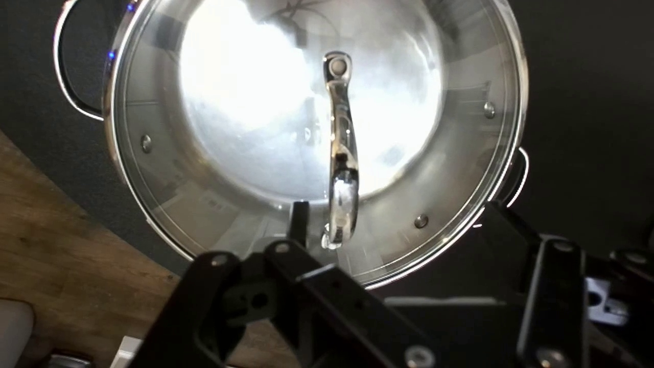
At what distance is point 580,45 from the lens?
0.333 m

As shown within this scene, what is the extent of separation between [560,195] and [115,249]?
1252 millimetres

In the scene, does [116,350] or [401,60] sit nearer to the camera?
[401,60]

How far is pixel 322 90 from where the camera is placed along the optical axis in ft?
1.060

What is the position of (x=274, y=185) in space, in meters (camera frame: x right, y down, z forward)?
(-0.053, 0.001, 0.361)

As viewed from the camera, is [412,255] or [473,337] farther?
[412,255]

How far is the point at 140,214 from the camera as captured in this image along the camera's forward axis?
36.8 centimetres

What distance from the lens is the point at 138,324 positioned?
4.520 ft

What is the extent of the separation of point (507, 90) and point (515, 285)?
14.3 centimetres

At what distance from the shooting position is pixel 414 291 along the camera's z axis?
1.534ft

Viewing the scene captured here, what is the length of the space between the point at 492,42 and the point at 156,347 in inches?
9.39

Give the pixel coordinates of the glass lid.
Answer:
[306,154]

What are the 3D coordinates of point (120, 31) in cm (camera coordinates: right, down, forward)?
(-10.7, -7.8, 19.2)

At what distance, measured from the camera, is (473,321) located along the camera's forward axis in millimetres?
90

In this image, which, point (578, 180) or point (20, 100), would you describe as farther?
point (578, 180)

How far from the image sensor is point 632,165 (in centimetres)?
40.9

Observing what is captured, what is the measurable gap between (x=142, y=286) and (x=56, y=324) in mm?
363

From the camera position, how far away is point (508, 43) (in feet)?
0.697
